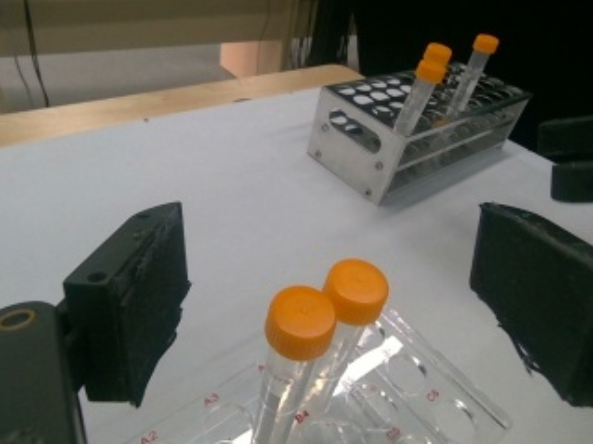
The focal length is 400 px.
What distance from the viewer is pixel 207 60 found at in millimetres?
2396

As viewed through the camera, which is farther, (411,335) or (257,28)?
(257,28)

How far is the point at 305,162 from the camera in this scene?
0.41 meters

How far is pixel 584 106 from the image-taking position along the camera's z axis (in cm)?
92.3

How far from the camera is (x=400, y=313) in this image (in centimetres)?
28.5

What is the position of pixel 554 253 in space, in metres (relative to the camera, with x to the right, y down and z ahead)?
(0.047, 0.006, 0.074)

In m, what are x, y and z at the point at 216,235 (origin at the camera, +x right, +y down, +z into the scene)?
(-0.062, 0.010, 0.313)

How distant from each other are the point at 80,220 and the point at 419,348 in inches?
10.05

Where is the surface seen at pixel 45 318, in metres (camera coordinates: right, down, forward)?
(-0.040, 0.015, 0.062)

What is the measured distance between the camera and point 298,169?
402mm

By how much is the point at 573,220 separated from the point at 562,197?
0.725 feet

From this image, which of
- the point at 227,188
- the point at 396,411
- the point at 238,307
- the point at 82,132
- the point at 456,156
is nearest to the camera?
the point at 396,411

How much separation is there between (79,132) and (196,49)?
237.5 centimetres

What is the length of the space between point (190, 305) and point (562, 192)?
0.23 m

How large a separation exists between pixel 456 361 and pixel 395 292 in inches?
2.41

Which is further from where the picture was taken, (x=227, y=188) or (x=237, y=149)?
(x=237, y=149)

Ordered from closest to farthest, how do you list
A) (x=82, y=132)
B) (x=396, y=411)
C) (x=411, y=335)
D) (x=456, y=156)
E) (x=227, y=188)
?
(x=396, y=411) < (x=411, y=335) < (x=227, y=188) < (x=82, y=132) < (x=456, y=156)

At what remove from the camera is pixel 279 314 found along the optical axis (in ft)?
0.39

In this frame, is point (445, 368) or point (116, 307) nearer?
point (116, 307)

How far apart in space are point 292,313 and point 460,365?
187mm

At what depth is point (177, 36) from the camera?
5.026ft

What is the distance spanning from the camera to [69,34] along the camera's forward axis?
4.332 ft

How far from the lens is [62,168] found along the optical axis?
1.122 feet
